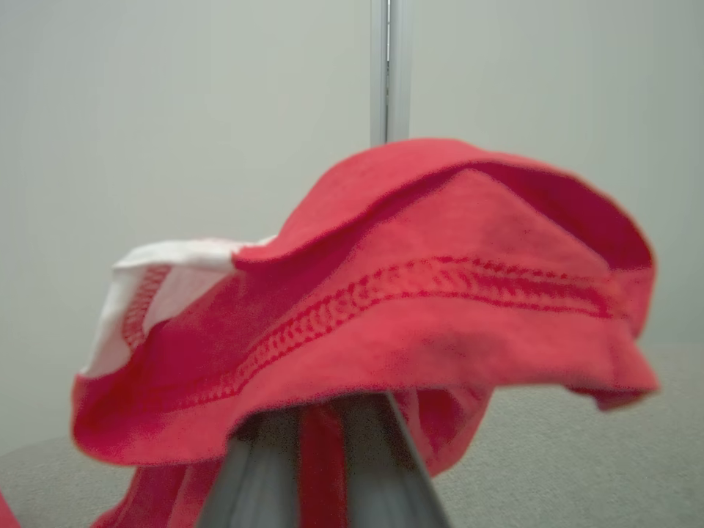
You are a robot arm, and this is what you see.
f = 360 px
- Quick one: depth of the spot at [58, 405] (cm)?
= 65.4
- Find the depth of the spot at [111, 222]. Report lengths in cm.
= 59.8
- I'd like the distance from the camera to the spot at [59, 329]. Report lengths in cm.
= 62.0
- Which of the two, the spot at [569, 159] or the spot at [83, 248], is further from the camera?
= spot at [569, 159]
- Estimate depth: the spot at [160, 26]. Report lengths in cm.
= 54.5
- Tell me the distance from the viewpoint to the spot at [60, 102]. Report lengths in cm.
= 53.5
